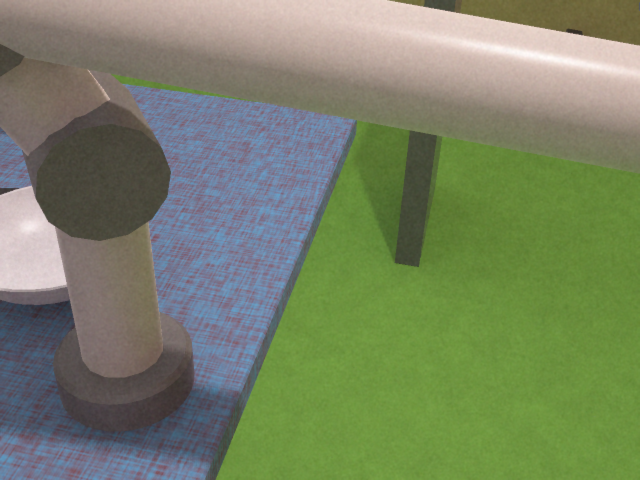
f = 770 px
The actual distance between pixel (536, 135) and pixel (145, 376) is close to 31.4 centimeters.
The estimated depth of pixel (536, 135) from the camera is 33.9 centimeters.
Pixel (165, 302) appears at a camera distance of 63.8 centimeters.
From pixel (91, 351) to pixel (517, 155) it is 244.0 centimeters.
